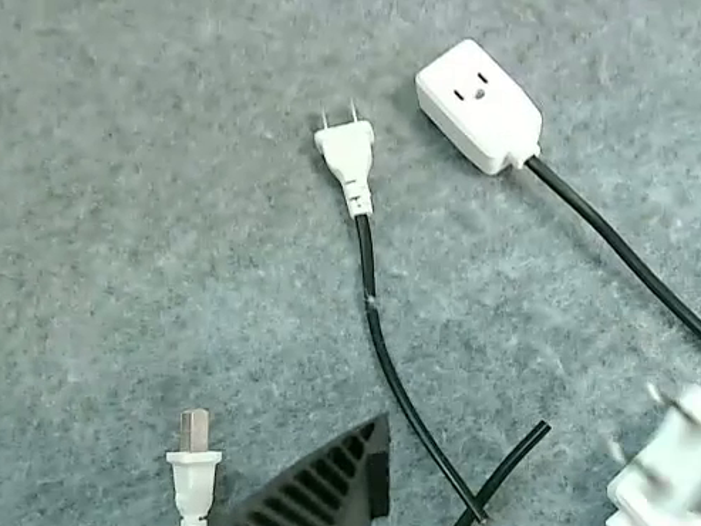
**Question:** Sharing only one half of the picture, right or left, which half would mostly show the white adapter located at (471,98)?
**Answer:** Right.

**Question:** To bring the white adapter to the middle of the view, should the image content be dragged left or right?
**Answer:** Left.

